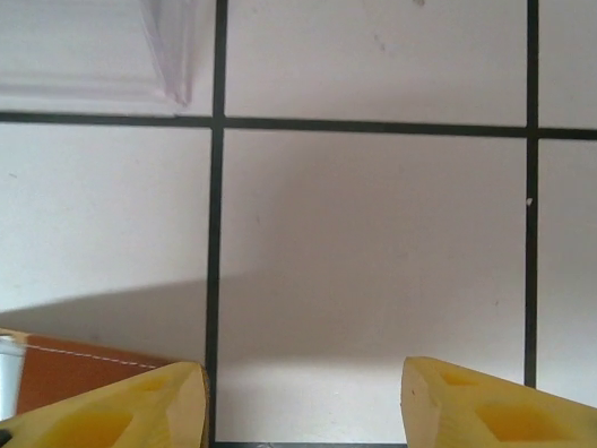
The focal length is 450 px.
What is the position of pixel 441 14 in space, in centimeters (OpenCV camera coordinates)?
(4.6, -6.7, 14.2)

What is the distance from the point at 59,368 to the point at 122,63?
0.094 meters

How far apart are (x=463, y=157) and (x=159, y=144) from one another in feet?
0.312

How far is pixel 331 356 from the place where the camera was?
0.453ft

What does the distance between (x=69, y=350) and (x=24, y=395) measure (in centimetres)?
1.9

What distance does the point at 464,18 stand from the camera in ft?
0.466

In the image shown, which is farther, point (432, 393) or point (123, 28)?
point (123, 28)

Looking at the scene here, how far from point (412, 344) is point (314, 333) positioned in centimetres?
3.1

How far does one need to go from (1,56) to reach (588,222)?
7.54 inches

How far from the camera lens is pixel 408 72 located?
141 millimetres

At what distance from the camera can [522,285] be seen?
0.141 m

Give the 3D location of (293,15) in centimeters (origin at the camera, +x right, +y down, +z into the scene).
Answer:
(-0.2, -6.6, 14.0)

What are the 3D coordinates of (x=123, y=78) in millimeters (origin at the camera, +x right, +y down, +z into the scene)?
(-54, -45, 137)

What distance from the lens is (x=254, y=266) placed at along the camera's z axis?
5.42 inches

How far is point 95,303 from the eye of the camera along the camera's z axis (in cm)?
13.5

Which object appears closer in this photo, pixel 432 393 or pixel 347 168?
pixel 432 393

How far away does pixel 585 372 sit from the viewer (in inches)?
5.57

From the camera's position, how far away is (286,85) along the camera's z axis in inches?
5.48

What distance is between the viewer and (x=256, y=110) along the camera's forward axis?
0.139 meters

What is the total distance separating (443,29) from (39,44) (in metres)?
0.127
